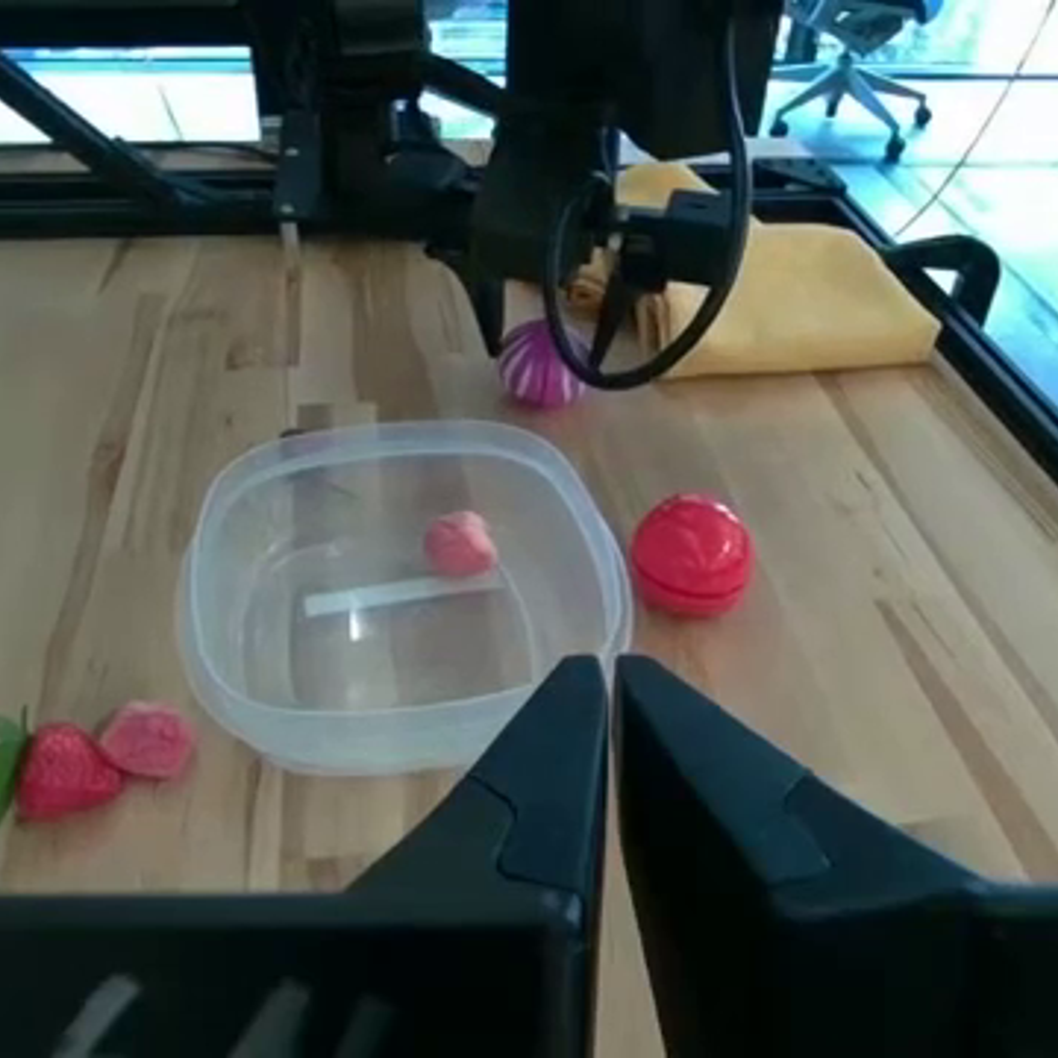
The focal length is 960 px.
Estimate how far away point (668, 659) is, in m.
0.413
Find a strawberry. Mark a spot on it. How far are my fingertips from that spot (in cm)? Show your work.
Where the fingertips would meet: at (618, 695), depth ≈ 10.9 cm
Strawberry: at (48, 774), depth ≈ 33.3 cm
Ahead = object depth - fingertip depth = 33.3 - 10.9 = 22.4 cm
Right of the fingertips ≈ -17.8 cm
Down from the fingertips ≈ 6.6 cm
Distance = √(ahead² + right² + down²) = √(22.4² + (-17.8)² + 6.6²) = 29.4 cm
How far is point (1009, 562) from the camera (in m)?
0.473
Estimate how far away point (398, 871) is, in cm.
6.1
